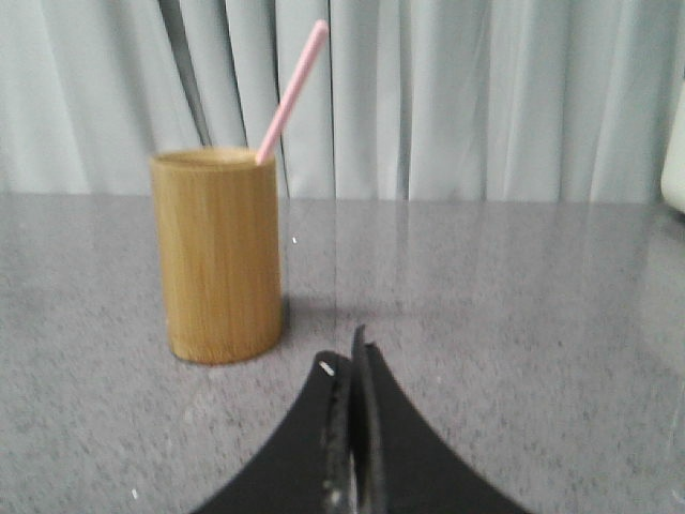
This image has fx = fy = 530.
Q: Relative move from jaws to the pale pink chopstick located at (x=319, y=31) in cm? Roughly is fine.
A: Left: 2 centimeters, then up: 8 centimeters, then forward: 23 centimeters
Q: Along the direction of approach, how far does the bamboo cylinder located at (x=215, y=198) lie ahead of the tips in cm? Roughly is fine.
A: 21 centimeters
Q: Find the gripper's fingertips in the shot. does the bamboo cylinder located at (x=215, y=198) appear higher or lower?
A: Higher
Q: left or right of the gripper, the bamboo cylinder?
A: Left
